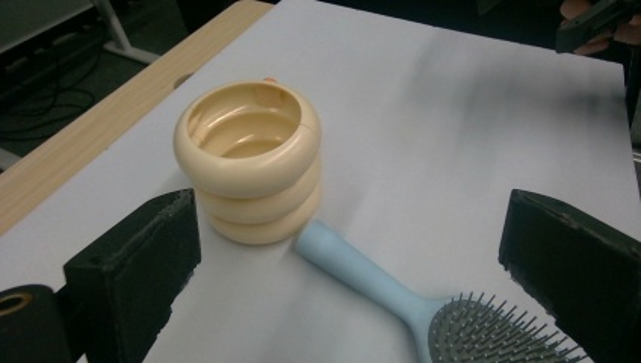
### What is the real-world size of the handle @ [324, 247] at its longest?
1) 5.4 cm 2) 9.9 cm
2

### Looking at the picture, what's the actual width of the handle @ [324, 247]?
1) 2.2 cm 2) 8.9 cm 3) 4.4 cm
1

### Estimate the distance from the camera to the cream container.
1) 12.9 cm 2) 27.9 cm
2

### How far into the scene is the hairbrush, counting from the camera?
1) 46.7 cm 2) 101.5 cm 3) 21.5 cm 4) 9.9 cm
3

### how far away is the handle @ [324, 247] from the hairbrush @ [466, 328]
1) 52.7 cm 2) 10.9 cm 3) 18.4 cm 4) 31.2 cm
2

